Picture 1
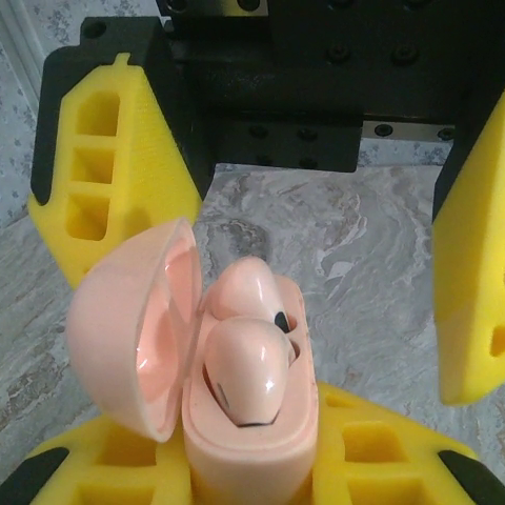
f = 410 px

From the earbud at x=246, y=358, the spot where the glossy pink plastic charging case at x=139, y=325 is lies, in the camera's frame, 1.4cm to the left, 0.5cm up and 0.2cm back.
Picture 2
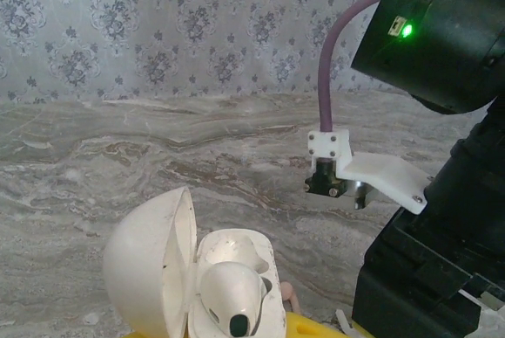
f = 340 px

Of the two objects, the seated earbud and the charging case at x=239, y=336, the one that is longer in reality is the charging case.
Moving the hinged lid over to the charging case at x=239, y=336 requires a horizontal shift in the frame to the right.
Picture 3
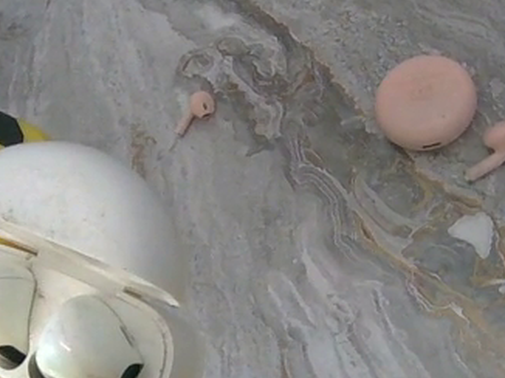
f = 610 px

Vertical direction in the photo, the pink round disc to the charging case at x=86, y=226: down.
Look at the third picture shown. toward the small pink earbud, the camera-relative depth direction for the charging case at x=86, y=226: farther
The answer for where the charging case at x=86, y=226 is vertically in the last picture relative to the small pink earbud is down.
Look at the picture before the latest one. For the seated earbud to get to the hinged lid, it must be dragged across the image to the left.
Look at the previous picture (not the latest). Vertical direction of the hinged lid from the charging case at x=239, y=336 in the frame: up
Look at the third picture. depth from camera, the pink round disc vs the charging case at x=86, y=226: farther
